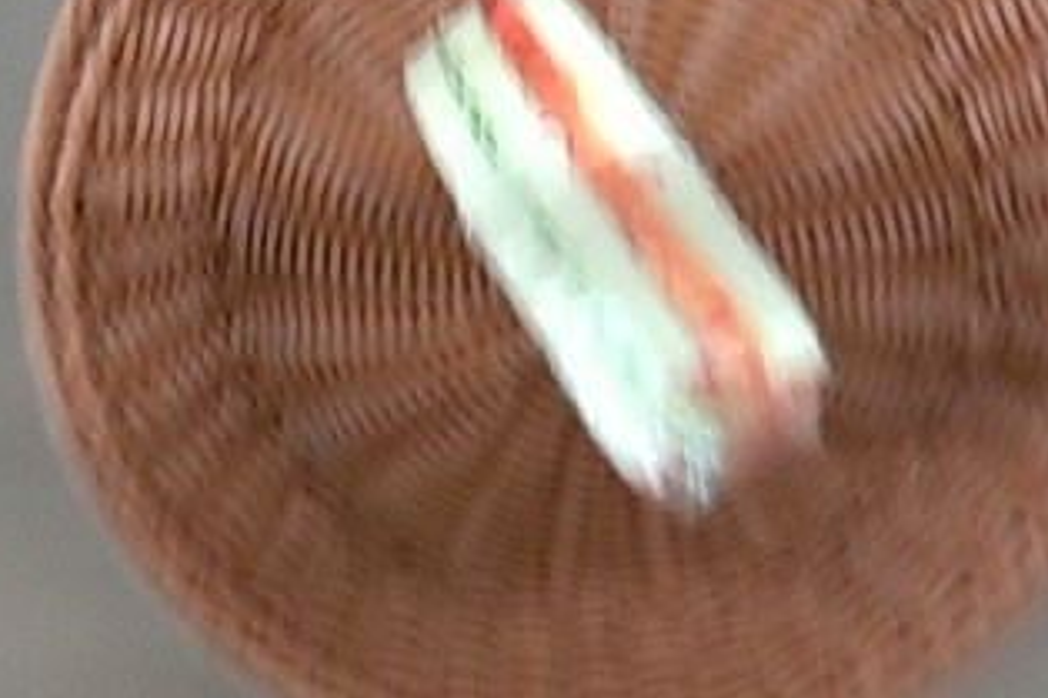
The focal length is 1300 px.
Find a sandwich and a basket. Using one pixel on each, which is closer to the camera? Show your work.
Sandwich: pixel (615, 232), depth ~ 28.6 cm
Basket: pixel (231, 482), depth ~ 37.1 cm
Compare the depths: 28.6 < 37.1
Closer to the camera: sandwich
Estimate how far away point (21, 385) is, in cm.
39.3
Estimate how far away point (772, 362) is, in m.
0.262
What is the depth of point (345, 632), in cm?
37.3
